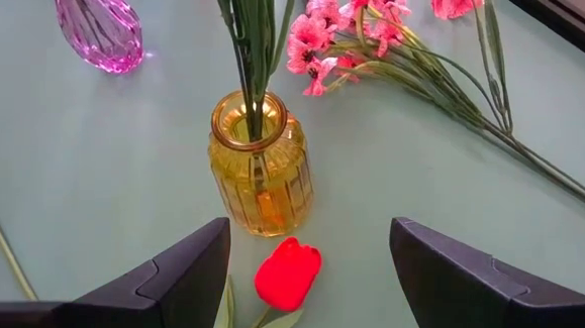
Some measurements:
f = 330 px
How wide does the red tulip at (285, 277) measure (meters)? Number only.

0.03

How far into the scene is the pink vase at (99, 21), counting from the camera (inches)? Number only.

10

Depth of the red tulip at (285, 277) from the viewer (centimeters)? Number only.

22

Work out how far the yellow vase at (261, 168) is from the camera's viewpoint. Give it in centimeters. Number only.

17

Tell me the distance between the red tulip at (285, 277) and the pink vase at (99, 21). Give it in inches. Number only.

10

